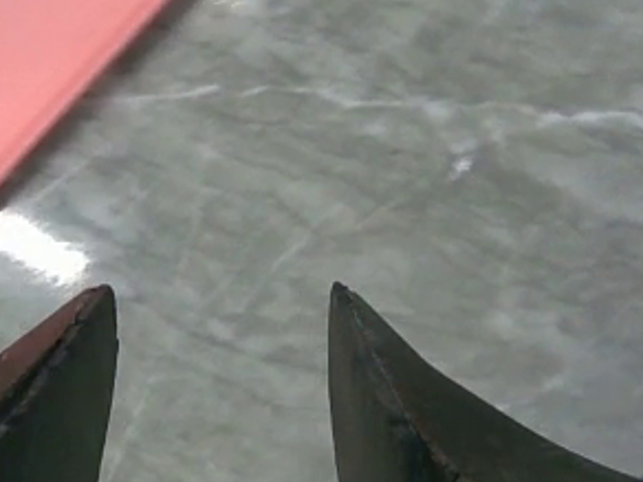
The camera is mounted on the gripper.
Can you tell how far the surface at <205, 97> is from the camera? 28.6cm
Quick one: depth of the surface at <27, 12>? 28.2cm
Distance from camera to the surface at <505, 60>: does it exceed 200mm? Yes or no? yes
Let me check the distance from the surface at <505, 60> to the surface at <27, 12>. 15.9cm
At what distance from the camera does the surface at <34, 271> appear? 29.5cm
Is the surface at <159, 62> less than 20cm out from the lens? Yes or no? no
